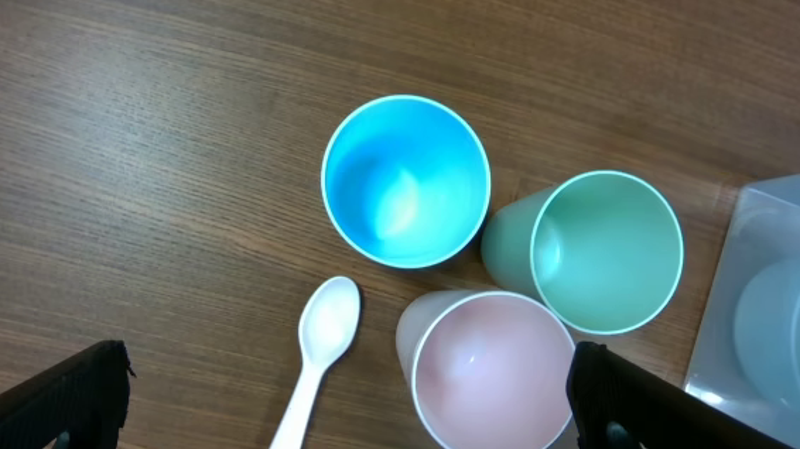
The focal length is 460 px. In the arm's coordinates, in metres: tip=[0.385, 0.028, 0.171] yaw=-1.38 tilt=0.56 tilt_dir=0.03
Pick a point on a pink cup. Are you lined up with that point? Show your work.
Pink cup: pixel (484, 342)
Spot straight below the gripper: (318, 287)
Error right in the image ≈ 0.092 m
Error up in the image ≈ -0.029 m
Image right, in the arm's axes = (cos(yaw), sin(yaw)) = (cos(-1.38), sin(-1.38)) = (0.190, -0.982)
Image up, in the arm's axes = (-sin(yaw), cos(yaw)) = (0.982, 0.190)
Move = error right × image right + error up × image up = 0.092 × (0.190, -0.982) + (-0.029) × (0.982, 0.190) = (-0.011, -0.096) m
Target = tip + move = (0.385, 0.028) + (-0.011, -0.096) = (0.374, -0.068) m
Length of the move = √((-0.011)² + (-0.096)²) = 0.097 m
Lined up (within 0.02 m)? 0.097 ≥ 0.02, so no
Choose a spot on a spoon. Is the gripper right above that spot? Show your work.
Spoon: pixel (330, 318)
Spot straight below the gripper: (318, 287)
Error right in the image ≈ 0.008 m
Error up in the image ≈ -0.018 m
Image right, in the arm's axes = (cos(yaw), sin(yaw)) = (cos(-1.38), sin(-1.38)) = (0.190, -0.982)
Image up, in the arm's axes = (-sin(yaw), cos(yaw)) = (0.982, 0.190)
Move = error right × image right + error up × image up = 0.008 × (0.190, -0.982) + (-0.018) × (0.982, 0.190) = (-0.016, -0.011) m
Target = tip + move = (0.385, 0.028) + (-0.016, -0.011) = (0.369, 0.017) m
Length of the move = √((-0.016)² + (-0.011)²) = 0.019 m
Lined up (within 0.02 m)? 0.019 < 0.02, so yes
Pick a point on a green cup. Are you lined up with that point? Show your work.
Green cup: pixel (584, 242)
Spot straight below the gripper: (318, 287)
Error right in the image ≈ 0.159 m
Error up in the image ≈ 0.028 m
Image right, in the arm's axes = (cos(yaw), sin(yaw)) = (cos(-1.38), sin(-1.38)) = (0.190, -0.982)
Image up, in the arm's axes = (-sin(yaw), cos(yaw)) = (0.982, 0.190)
Move = error right × image right + error up × image up = 0.159 × (0.190, -0.982) + 0.028 × (0.982, 0.190) = (0.058, -0.151) m
Target = tip + move = (0.385, 0.028) + (0.058, -0.151) = (0.443, -0.123) m
Length of the move = √(0.058² + (-0.151)²) = 0.162 m
Lined up (within 0.02 m)? 0.162 ≥ 0.02, so no
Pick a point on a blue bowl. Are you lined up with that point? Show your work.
Blue bowl: pixel (404, 163)
Spot straight below the gripper: (318, 287)
Error right in the image ≈ 0.051 m
Error up in the image ≈ 0.075 m
Image right, in the arm's axes = (cos(yaw), sin(yaw)) = (cos(-1.38), sin(-1.38)) = (0.190, -0.982)
Image up, in the arm's axes = (-sin(yaw), cos(yaw)) = (0.982, 0.190)
Move = error right × image right + error up × image up = 0.051 × (0.190, -0.982) + 0.075 × (0.982, 0.190) = (0.083, -0.036) m
Target = tip + move = (0.385, 0.028) + (0.083, -0.036) = (0.468, -0.008) m
Length of the move = √(0.083² + (-0.036)²) = 0.090 m
Lined up (within 0.02 m)? 0.090 ≥ 0.02, so no
